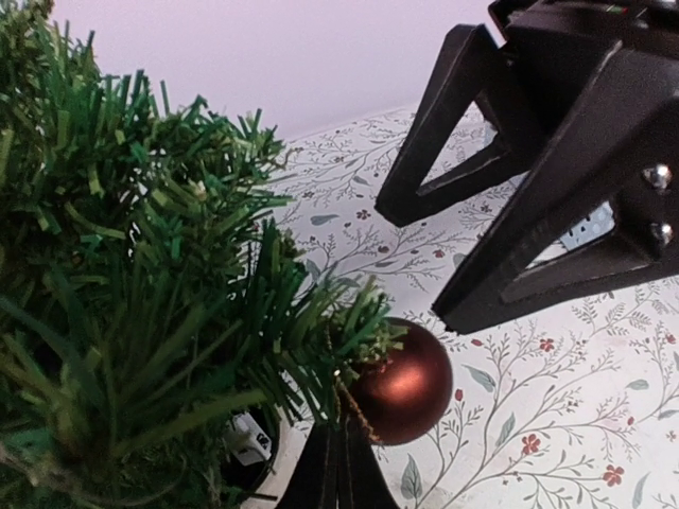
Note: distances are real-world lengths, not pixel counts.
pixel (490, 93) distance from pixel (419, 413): 11.5 cm
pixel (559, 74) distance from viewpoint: 9.2 cm
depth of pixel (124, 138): 6.7 cm
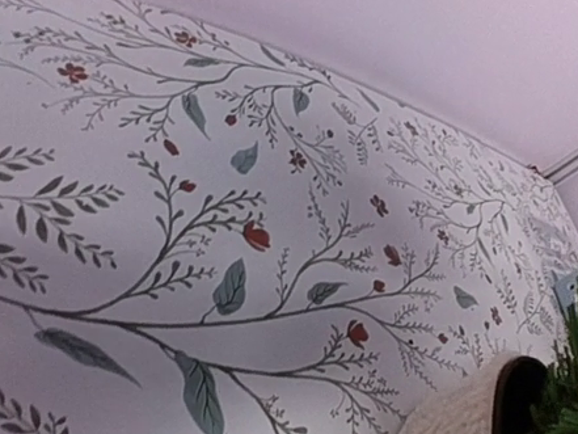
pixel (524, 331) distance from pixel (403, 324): 18.1 cm
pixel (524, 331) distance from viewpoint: 35.7 cm
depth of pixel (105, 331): 15.2 cm
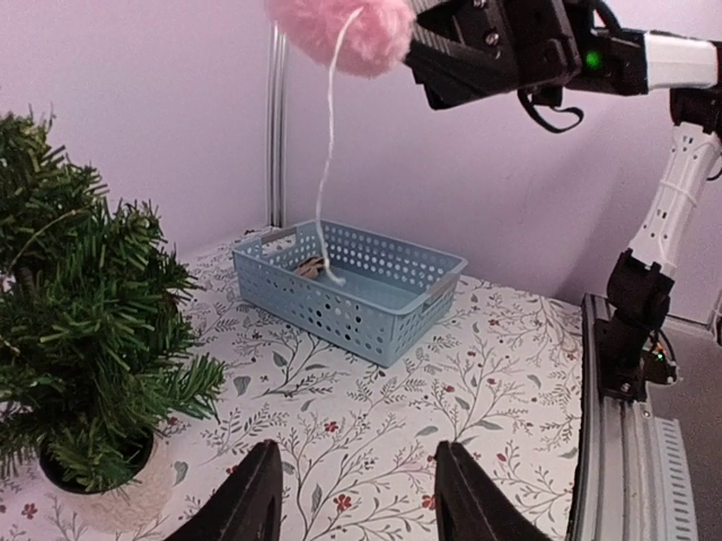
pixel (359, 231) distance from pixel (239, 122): 38.7 cm
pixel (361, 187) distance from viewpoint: 82.2 cm
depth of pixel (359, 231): 65.2 cm
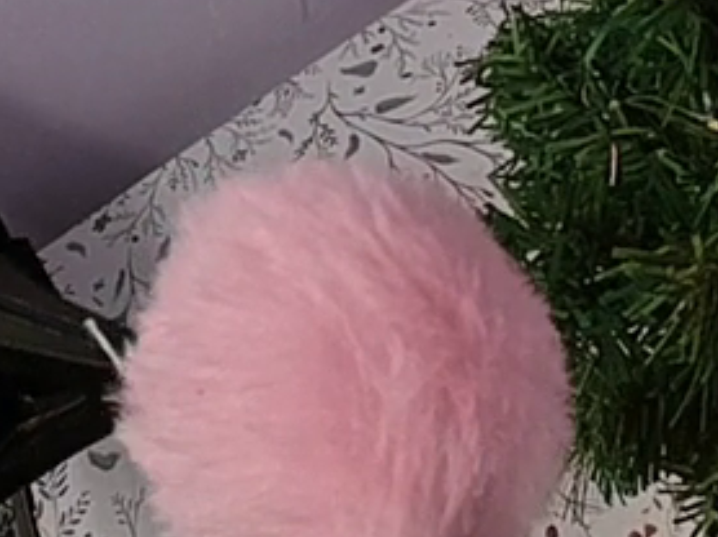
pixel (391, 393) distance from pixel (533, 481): 2.2 cm
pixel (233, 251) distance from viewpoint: 8.7 cm
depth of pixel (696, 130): 18.2 cm
